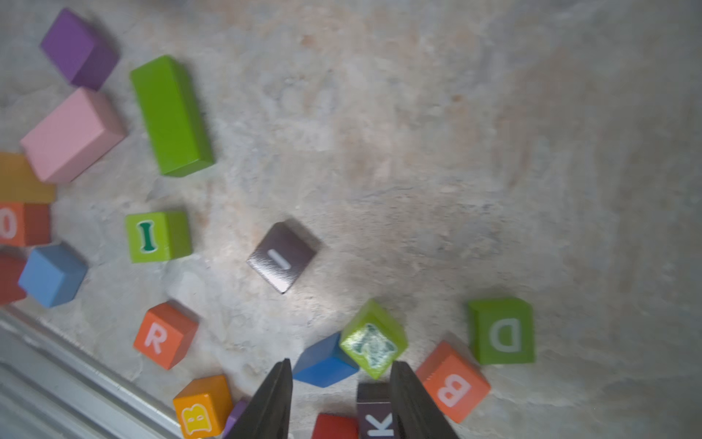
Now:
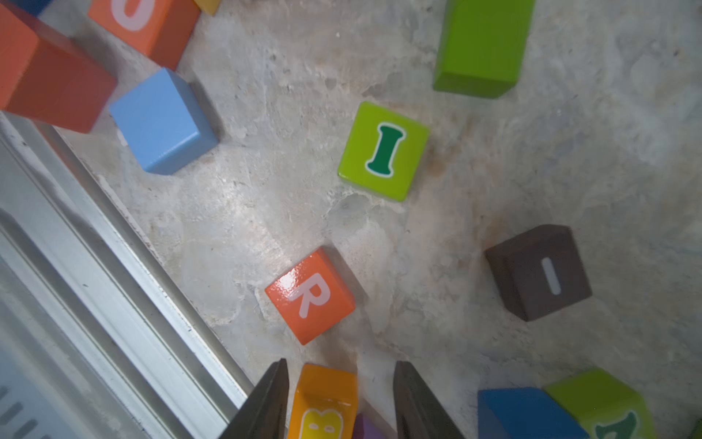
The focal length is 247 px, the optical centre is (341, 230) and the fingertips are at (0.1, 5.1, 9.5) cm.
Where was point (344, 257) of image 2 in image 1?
[181, 302]
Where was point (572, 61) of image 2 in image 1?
[246, 117]
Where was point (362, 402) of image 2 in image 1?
[237, 391]
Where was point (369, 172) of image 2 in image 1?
[144, 253]
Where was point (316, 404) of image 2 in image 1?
[186, 404]
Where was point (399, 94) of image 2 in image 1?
[164, 190]
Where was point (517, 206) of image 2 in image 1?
[261, 219]
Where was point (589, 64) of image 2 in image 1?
[256, 113]
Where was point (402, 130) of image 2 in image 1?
[150, 221]
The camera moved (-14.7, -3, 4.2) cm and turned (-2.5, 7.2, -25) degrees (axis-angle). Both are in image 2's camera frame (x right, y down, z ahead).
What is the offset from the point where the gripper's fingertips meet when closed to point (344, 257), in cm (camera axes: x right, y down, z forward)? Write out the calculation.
Same point in image 1: (181, 302)
Lens distortion: small
Without the rotation = (181, 302) rotated by (2.5, -7.2, 25) degrees = (119, 209)
Disparity in x = 119 - 344 = -225 px
Pixels from centre = 119 - 341 = -222 px
Depth = (focal length * move right - pixels from centre * move ahead) / disparity = (247 * (-14.7) - (-222) * 4.2) / (-225) = (-3630.9 - (-932.4)) / (-225) = -2698.5 / (-225) = 12.0 cm
Right of the camera = (x - centre x) * depth / focal length = (344 - 341) * 12.0 / 247 = 0.1 cm
Down from the camera = (y - centre y) * depth / focal length = (257 - 230) * 12.0 / 247 = 1.3 cm
From the fingertips = (right, down, depth) - fingertips = (0.1, 1.3, 12.0) - (0.1, 5.1, 9.5) = (0.0, -3.8, 2.5) cm
Would the fingertips close on that exact spot? no
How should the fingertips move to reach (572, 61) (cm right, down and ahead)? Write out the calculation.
Same point in image 1: (246, 117)
Lens distortion: small
Without the rotation = (246, 117) rotated by (2.5, -7.2, 25) degrees = (271, 60)
Disparity in x = 271 - 572 = -301 px
Pixels from centre = 271 - 341 = -70 px
Depth = (focal length * move right - pixels from centre * move ahead) / disparity = (247 * (-14.7) - (-70) * 4.2) / (-301) = (-3630.9 - (-294)) / (-301) = -3336.9 / (-301) = 11.1 cm
Right of the camera ~ 10.4 cm
Down from the camera ~ -7.1 cm
From the fingertips = (right, down, depth) - fingertips = (10.4, -7.1, 11.1) - (0.1, 5.1, 9.5) = (10.3, -12.2, 1.6) cm
Would the fingertips close on that exact spot? no
